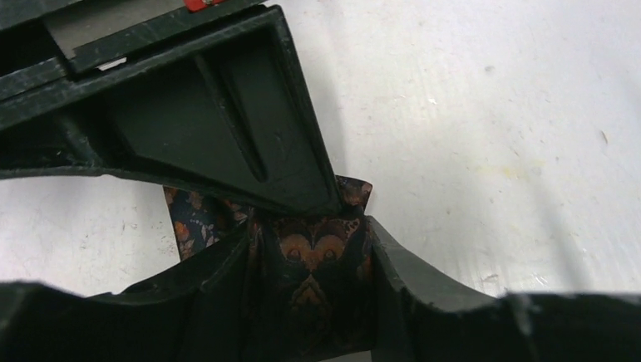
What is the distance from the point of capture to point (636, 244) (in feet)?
0.445

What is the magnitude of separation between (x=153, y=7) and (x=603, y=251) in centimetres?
17.1

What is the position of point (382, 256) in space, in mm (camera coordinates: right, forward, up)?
(17, 100, -21)

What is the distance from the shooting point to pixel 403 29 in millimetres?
183

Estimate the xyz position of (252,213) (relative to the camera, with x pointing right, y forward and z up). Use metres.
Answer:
(-0.026, 0.140, -0.013)

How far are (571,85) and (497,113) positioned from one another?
3.7cm

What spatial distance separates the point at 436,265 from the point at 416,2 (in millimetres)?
136

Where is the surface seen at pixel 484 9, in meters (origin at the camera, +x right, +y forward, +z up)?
(0.084, 0.181, 0.088)

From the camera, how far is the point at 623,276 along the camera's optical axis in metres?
0.133

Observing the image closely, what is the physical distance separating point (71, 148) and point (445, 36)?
166 millimetres

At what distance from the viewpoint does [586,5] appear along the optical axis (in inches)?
6.83

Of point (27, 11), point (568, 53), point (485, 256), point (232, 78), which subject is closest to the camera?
point (27, 11)

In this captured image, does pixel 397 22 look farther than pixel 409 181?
Yes

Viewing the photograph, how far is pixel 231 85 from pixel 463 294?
0.078 meters

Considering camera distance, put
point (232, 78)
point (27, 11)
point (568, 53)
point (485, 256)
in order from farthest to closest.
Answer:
point (568, 53)
point (485, 256)
point (232, 78)
point (27, 11)

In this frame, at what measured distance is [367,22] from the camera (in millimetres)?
187

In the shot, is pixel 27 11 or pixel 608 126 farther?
pixel 608 126

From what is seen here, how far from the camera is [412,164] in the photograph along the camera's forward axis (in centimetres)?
15.9

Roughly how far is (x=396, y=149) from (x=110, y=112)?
0.366ft

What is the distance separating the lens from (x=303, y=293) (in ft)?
0.389

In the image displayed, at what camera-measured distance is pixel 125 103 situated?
0.096 m

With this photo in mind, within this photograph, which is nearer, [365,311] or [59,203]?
[365,311]

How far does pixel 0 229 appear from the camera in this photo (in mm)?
176
